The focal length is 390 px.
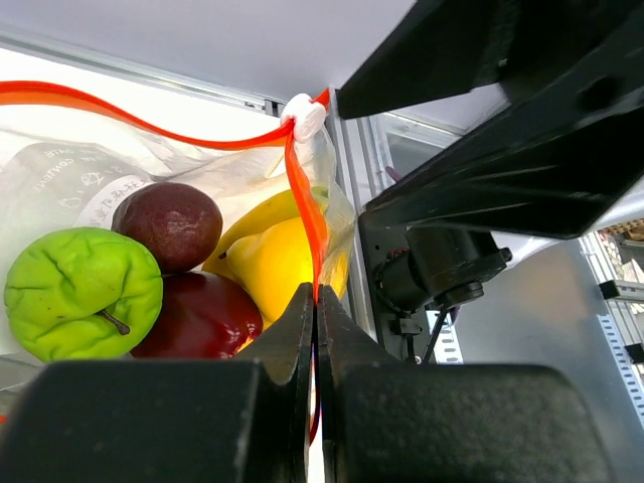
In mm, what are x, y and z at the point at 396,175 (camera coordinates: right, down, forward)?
(105, -100, 562)

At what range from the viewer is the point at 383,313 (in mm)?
443

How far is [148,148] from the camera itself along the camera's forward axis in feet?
1.324

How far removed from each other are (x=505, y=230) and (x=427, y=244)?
0.220m

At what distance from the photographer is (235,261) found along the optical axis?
252 millimetres

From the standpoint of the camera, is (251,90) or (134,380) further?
(251,90)

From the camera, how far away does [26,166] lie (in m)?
0.339

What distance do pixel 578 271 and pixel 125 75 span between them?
759 millimetres

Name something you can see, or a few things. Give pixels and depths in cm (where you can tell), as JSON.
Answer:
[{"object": "white slider", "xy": [300, 113], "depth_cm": 14.0}, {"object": "zipper", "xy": [101, 101]}, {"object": "dark red fruit", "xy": [166, 221], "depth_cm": 22.0}, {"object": "green fruit", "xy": [81, 292], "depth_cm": 17.3}]

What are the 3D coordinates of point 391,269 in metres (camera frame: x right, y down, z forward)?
(0.076, 0.027, 0.437)

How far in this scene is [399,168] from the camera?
581 millimetres

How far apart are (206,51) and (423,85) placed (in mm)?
416

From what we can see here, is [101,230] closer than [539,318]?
Yes

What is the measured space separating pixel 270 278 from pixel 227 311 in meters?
0.033

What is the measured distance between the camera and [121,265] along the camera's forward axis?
184 millimetres

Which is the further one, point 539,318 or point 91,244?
point 539,318

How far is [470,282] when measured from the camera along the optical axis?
35.0 cm

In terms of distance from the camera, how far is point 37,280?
0.170m
